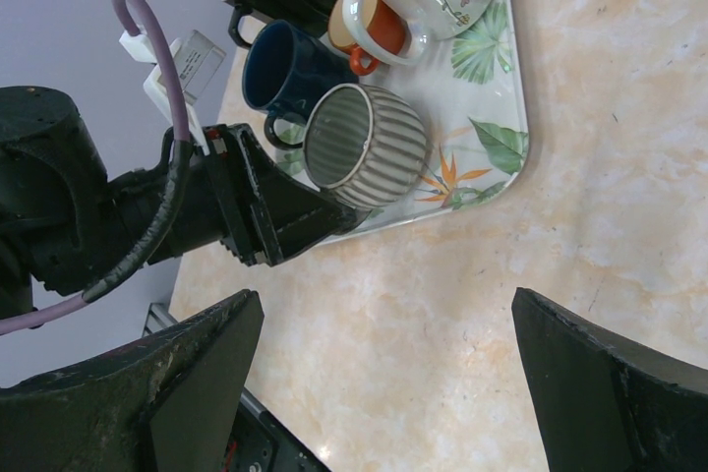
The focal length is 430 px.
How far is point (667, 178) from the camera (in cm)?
26.3
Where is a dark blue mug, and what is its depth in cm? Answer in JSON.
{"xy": [294, 69], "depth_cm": 37.9}
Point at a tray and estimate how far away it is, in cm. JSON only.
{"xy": [459, 88], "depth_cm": 36.6}
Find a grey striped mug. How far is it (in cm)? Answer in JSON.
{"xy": [340, 159], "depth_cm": 36.3}
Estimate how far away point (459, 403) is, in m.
0.33
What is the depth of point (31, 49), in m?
0.53
